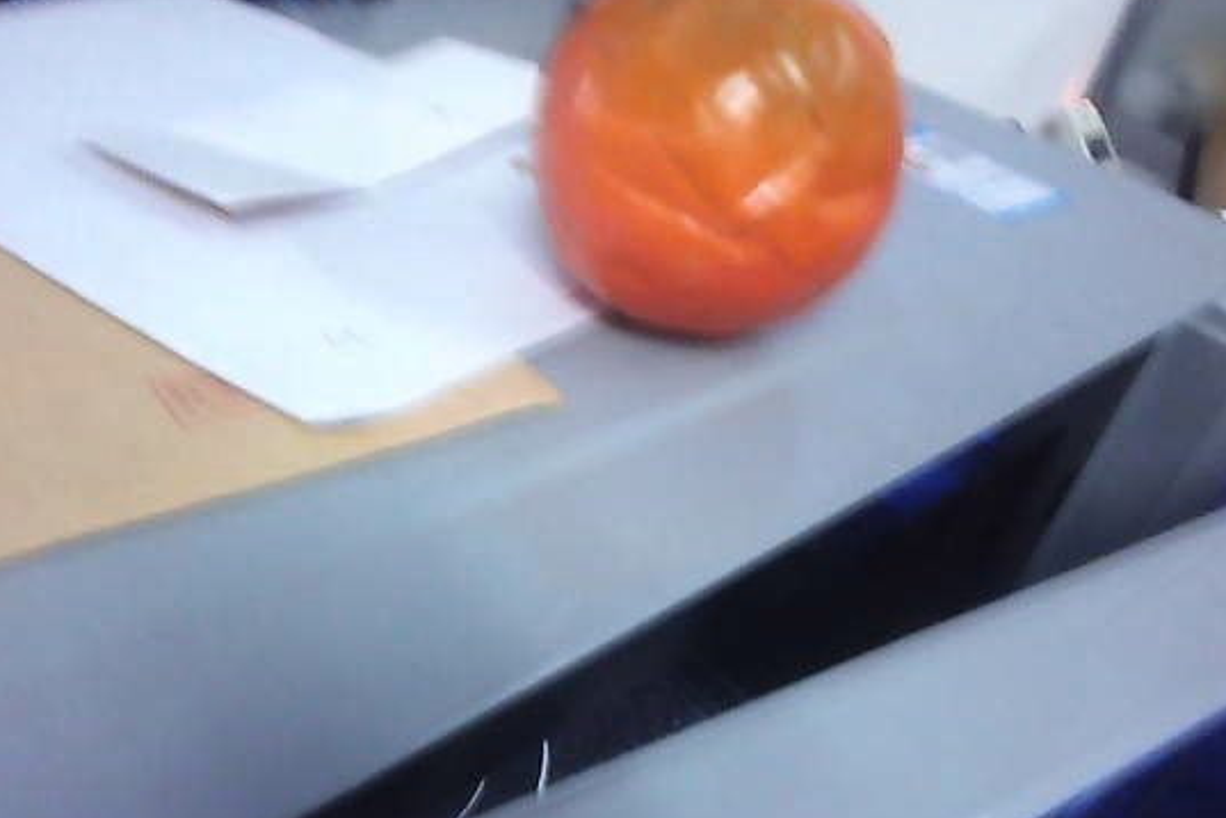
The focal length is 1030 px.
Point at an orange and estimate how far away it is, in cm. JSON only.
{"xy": [724, 138], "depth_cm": 18.2}
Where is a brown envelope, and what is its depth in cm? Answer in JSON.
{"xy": [30, 387], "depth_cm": 17.3}
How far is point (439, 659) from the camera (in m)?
0.146
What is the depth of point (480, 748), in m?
0.144
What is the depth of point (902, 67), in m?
0.757
